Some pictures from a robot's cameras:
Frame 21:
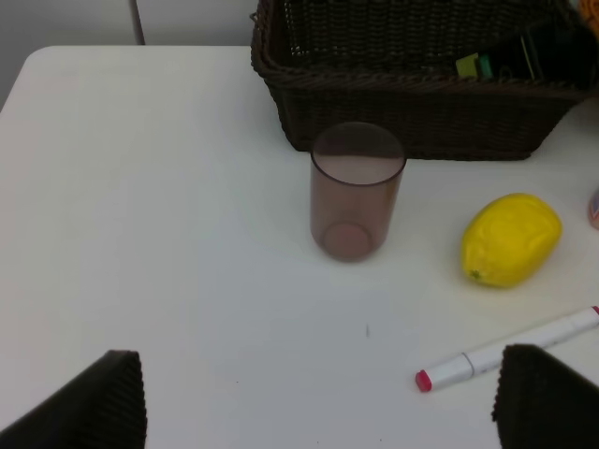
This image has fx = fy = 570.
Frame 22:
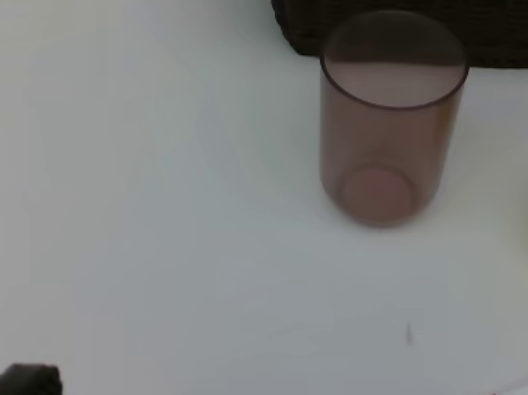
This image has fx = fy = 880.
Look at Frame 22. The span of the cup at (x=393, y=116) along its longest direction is 110 mm.
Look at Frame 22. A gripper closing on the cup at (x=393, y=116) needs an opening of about 62 mm.
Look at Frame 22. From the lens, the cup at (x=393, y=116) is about 380 mm away.
